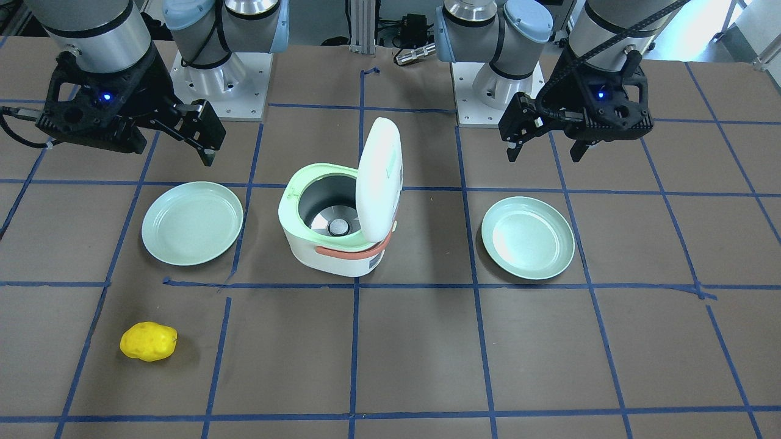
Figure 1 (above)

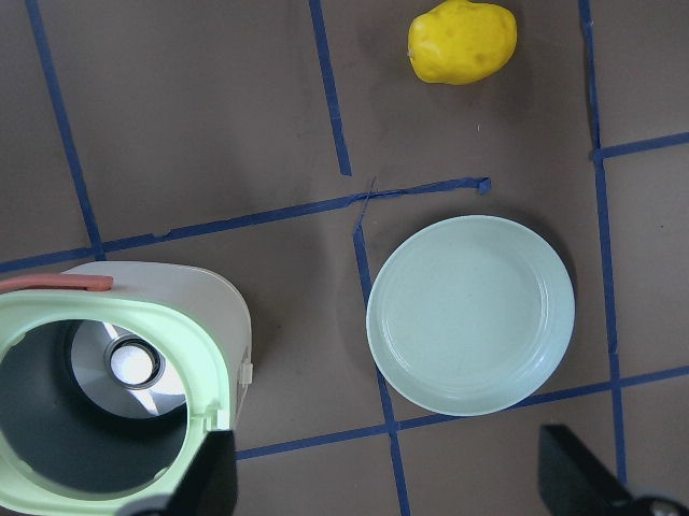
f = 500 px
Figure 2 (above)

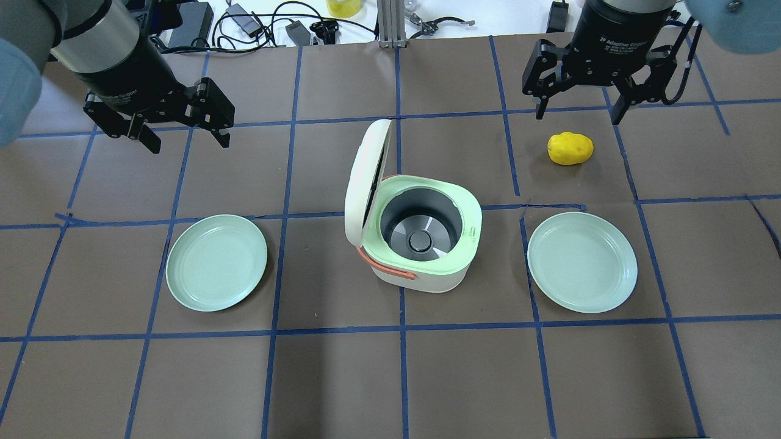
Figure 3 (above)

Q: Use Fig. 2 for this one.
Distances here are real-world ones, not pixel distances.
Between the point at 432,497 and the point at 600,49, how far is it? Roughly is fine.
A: Around 48cm, point to point.
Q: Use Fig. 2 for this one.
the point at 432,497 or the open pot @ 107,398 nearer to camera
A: The open pot @ 107,398 is closer to the camera.
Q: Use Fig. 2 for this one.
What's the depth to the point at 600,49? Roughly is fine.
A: Looks like 46cm.
